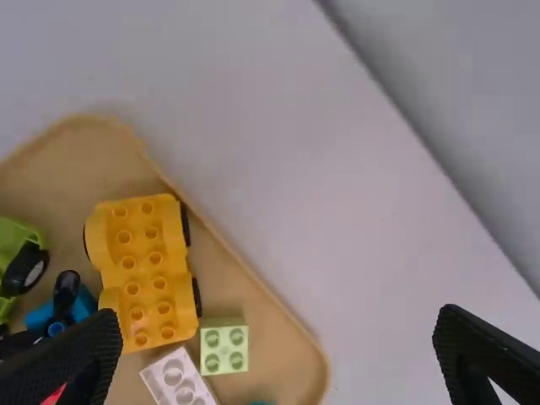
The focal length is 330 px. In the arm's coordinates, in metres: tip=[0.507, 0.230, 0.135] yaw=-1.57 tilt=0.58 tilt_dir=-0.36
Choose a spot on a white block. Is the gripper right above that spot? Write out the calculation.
White block: pixel (179, 380)
Spot straight below the gripper: (233, 269)
Error right in the image ≈ -0.037 m
Error up in the image ≈ -0.073 m
Image right, in the arm's axes = (cos(yaw), sin(yaw)) = (cos(-1.57), sin(-1.57)) = (0.001, -1.000)
Image up, in the arm's axes = (-sin(yaw), cos(yaw)) = (1.000, 0.001)
Move = error right * image right + error up * image up = -0.037 * (0.001, -1.000) + (-0.073) * (1.000, 0.001) = (-0.073, 0.037) m
New position = tip + move = (0.507, 0.230) + (-0.073, 0.037) = (0.434, 0.267) m
Distance to move = sqrt((-0.073)^2 + 0.037^2) = 0.082 m
Lined up (within 0.02 m)? 0.082 >= 0.02, so no
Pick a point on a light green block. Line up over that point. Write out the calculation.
Light green block: pixel (225, 348)
Spot straight below the gripper: (233, 269)
Error right in the image ≈ -0.006 m
Error up in the image ≈ -0.052 m
Image right, in the arm's axes = (cos(yaw), sin(yaw)) = (cos(-1.57), sin(-1.57)) = (0.001, -1.000)
Image up, in the arm's axes = (-sin(yaw), cos(yaw)) = (1.000, 0.001)
Move = error right * image right + error up * image up = -0.006 * (0.001, -1.000) + (-0.052) * (1.000, 0.001) = (-0.052, 0.006) m
New position = tip + move = (0.507, 0.230) + (-0.052, 0.006) = (0.455, 0.236) m
Distance to move = sqrt((-0.052)^2 + 0.006^2) = 0.052 m
Lined up before the move (within 0.02 m)? 0.052 >= 0.02, so no
